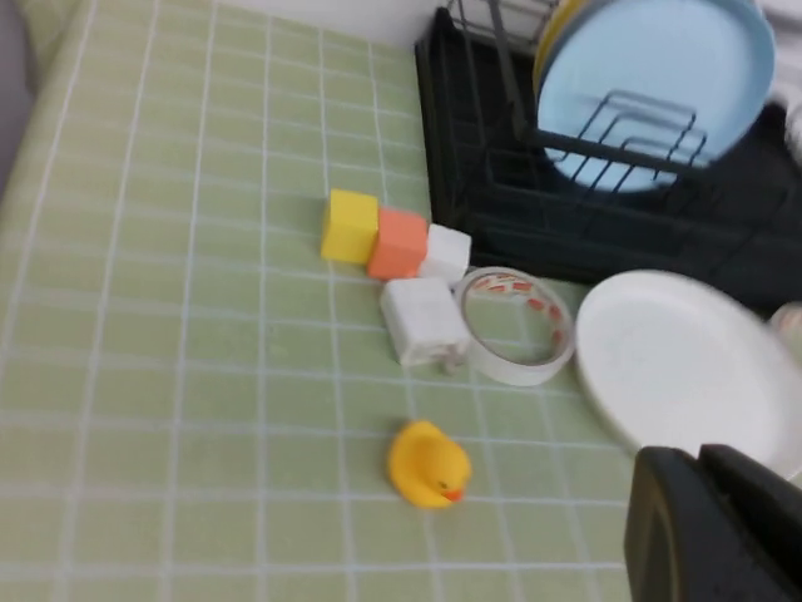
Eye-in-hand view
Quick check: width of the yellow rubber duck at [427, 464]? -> 5.2 centimetres
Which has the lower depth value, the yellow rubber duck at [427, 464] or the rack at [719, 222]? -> the yellow rubber duck
